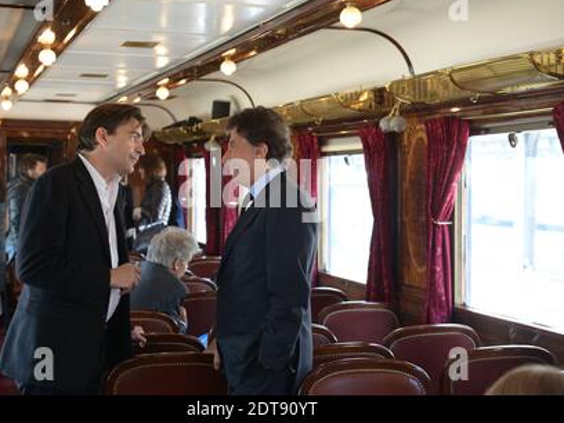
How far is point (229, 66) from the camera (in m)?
6.820
